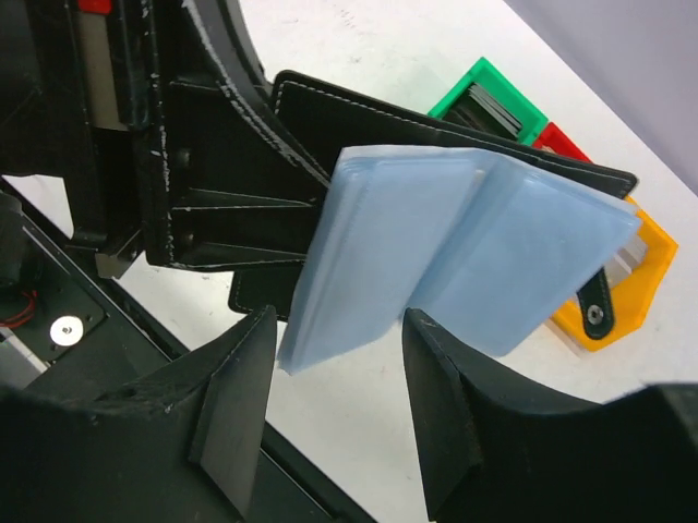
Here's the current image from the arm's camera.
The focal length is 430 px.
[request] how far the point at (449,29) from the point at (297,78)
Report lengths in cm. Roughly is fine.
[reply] 61 centimetres
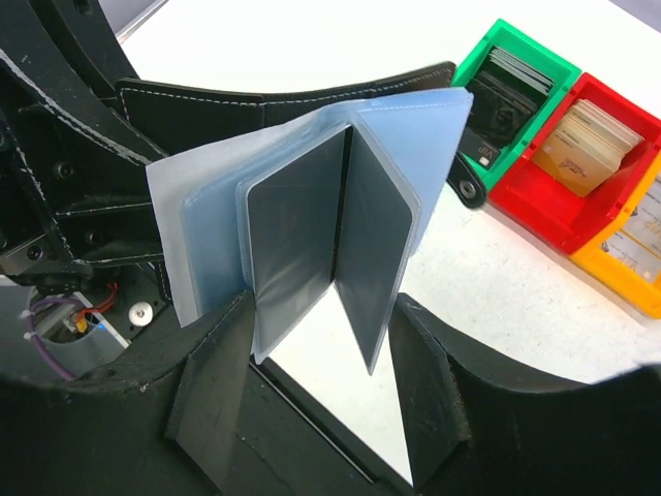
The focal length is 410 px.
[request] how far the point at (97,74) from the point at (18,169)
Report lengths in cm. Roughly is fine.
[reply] 5 centimetres
